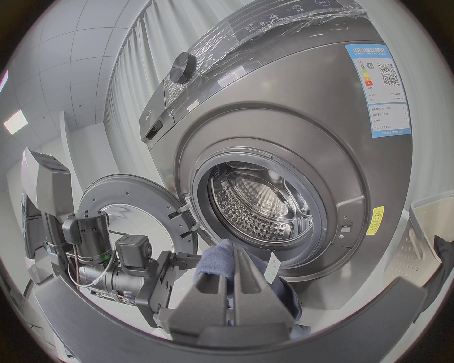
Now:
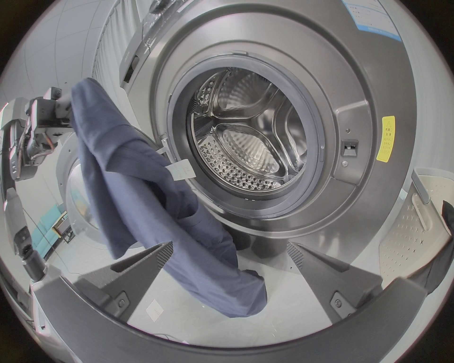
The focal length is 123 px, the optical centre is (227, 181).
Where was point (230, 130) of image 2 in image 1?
[243, 177]
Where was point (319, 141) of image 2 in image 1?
[322, 224]
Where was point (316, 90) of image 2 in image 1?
[323, 190]
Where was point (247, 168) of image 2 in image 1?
[259, 212]
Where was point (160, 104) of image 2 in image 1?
[185, 170]
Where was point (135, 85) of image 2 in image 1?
[159, 146]
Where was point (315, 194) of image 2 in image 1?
[318, 254]
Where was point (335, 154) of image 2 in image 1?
[334, 231]
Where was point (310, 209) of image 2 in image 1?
[315, 263]
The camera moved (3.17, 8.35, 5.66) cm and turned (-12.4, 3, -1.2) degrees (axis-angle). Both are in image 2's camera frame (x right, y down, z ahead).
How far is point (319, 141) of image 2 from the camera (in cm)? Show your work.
Same point in image 1: (322, 224)
Lens distortion: too large to triangulate
Depth by eye ≈ 12.4 cm
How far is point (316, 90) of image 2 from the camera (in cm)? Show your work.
Same point in image 1: (323, 190)
Lens distortion: too large to triangulate
Depth by eye ≈ 9.7 cm
